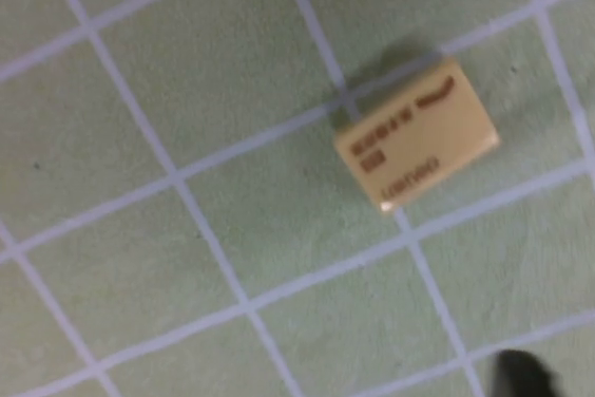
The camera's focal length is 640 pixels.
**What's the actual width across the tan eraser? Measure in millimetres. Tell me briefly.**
Around 24 mm across.

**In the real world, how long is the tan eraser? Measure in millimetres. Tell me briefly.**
About 35 mm, I think.

